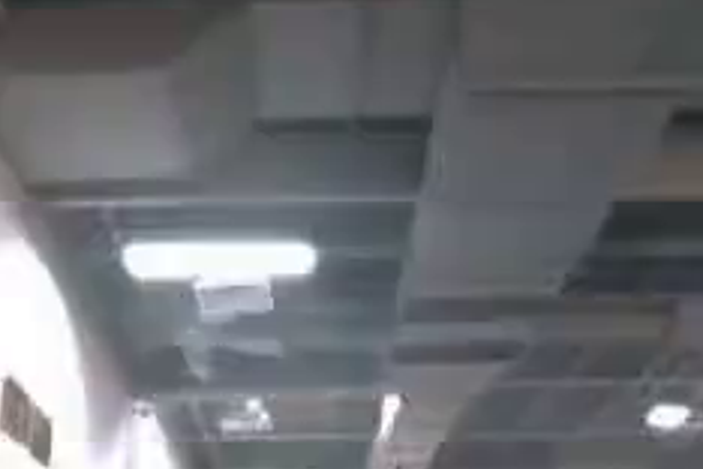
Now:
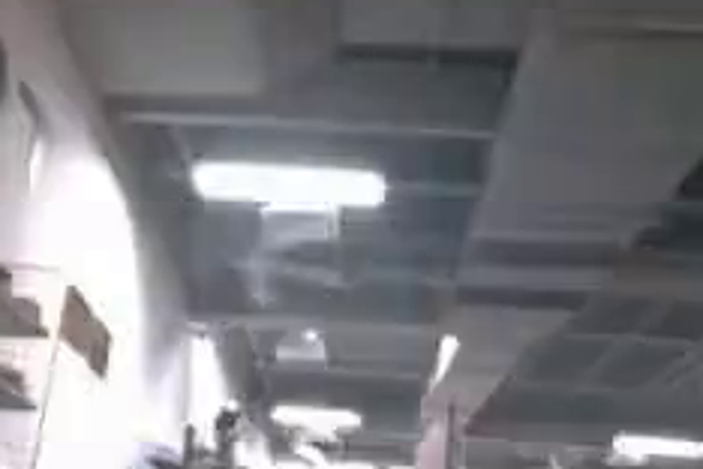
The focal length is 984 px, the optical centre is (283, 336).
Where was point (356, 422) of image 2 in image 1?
out of view
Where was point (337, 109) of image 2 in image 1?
[261, 183]
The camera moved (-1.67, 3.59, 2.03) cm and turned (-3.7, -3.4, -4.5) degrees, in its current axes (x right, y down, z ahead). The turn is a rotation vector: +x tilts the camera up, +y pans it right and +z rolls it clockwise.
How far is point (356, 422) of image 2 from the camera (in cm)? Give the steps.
In image 1: out of view, so can't triangulate
Depth ~ 754.9 cm
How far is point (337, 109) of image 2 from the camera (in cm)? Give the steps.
In image 1: (261, 183)
Lens distortion: small
Without the rotation = (261, 183) rotated by (3.7, 3.4, 4.5) degrees = (334, 118)
Parallax in y = 118 - 109 = 9 px, too small to triangulate
Depth ~ 472.0 cm
